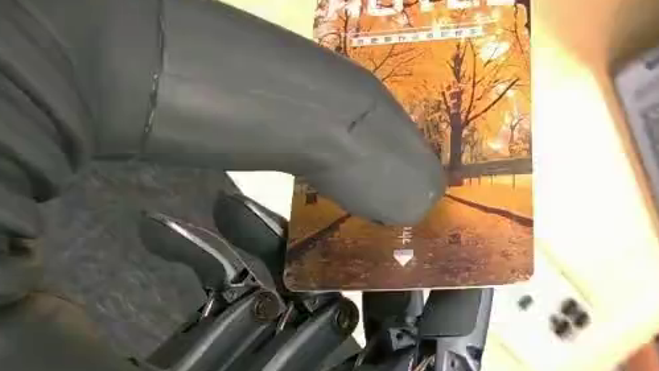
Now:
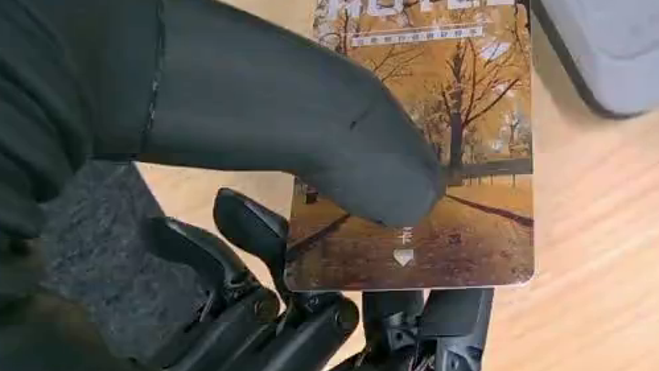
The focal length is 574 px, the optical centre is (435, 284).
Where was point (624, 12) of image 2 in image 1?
out of view
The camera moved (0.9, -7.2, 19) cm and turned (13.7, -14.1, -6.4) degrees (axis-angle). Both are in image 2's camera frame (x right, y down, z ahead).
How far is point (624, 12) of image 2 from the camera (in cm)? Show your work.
Match in image 1: out of view, so can't triangulate
Estimated depth ≈ 21.5 cm
